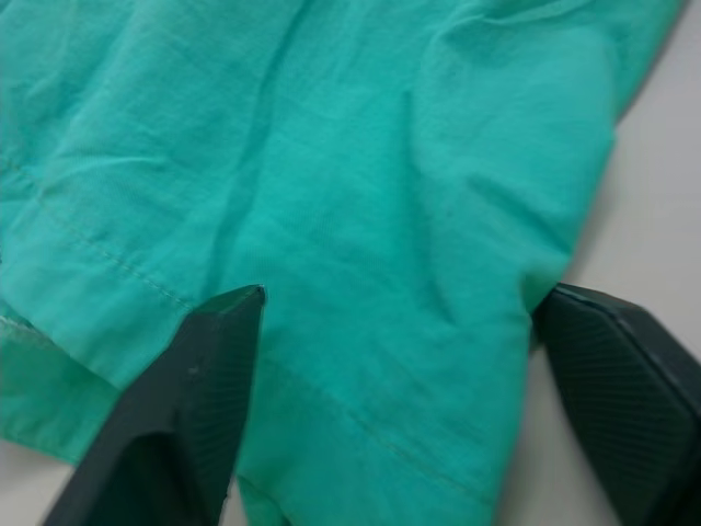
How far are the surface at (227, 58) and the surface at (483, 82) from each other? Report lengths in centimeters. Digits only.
7.0
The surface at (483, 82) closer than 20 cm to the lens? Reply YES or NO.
YES
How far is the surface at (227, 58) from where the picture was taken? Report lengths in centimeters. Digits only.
12.0
